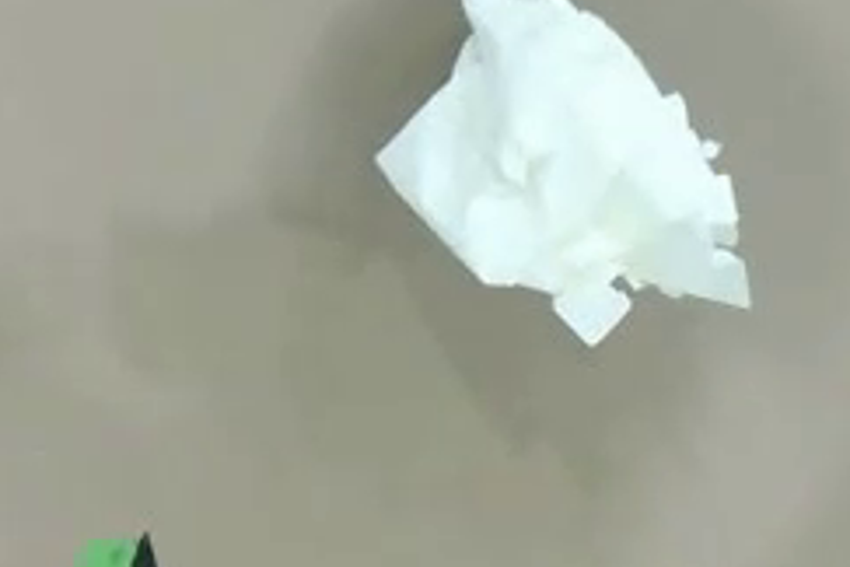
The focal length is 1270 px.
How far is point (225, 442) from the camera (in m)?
0.268
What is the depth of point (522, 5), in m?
0.240
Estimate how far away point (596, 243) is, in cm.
22.5
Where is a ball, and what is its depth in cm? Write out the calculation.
Location: (557, 201)
Opposite edges: (475, 276), (658, 93)
Size in pixels = sqrt((658 - 475)^2 + (276 - 93)^2) = 259 px
Real size: about 4.6 cm
Distance from the camera = focal length * real size / size in pixels = 1270 * 4.6 / 259 = 22.6 cm
